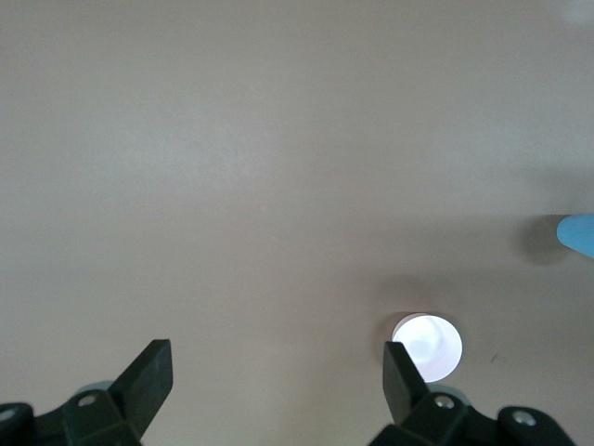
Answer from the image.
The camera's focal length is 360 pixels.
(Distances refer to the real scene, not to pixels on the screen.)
Work out how far pixel (145, 395) is from pixel (187, 24).
62.8 cm
Roughly how far is pixel (288, 298) from pixel (5, 232) in the actual scene?
52.6 cm
How far off is pixel (483, 225) from pixel (149, 430)?
72.0 cm
Which of these two is further from the camera: pixel (483, 225), pixel (145, 395)?
Pixel (483, 225)
What's the depth to pixel (288, 298)?
64.2 cm
